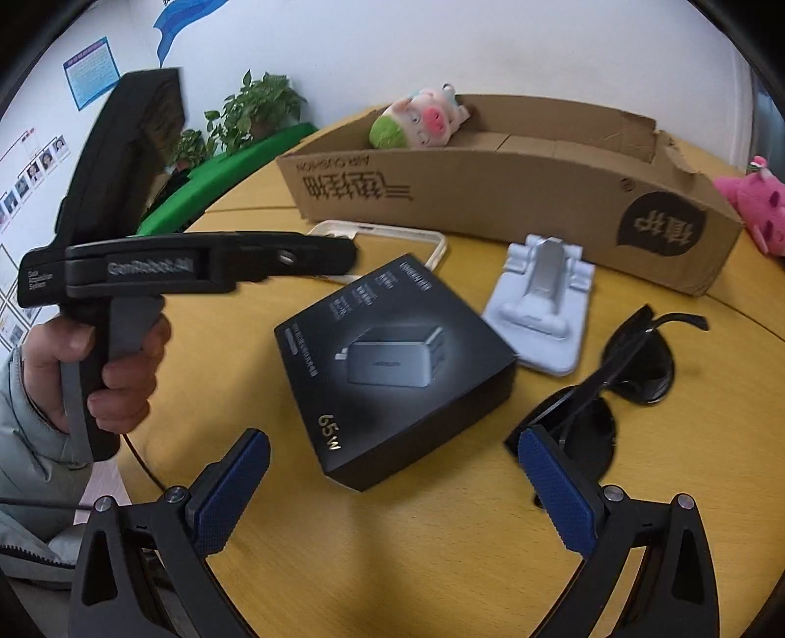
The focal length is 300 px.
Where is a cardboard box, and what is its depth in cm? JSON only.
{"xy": [393, 366], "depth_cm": 13.5}
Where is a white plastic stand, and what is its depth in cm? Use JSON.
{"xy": [538, 304], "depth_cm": 16.0}
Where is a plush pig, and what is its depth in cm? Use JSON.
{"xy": [423, 120], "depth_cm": 31.9}
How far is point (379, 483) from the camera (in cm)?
14.6
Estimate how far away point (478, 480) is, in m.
0.135
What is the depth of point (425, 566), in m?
0.114
